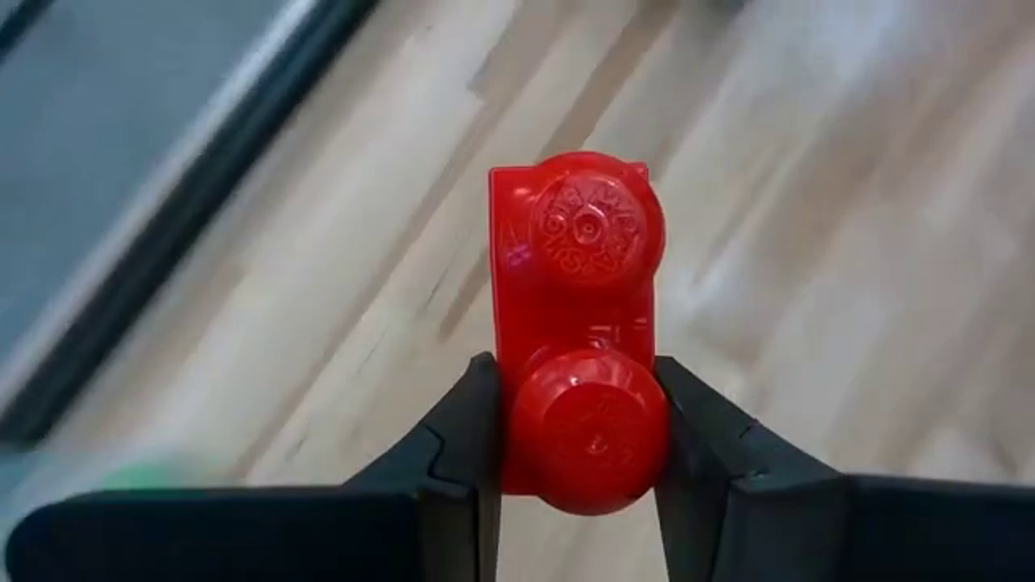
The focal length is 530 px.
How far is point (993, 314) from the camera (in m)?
0.253
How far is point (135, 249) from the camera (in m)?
0.263
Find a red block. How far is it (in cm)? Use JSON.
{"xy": [578, 330], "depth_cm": 9.4}
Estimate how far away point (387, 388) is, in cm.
26.1
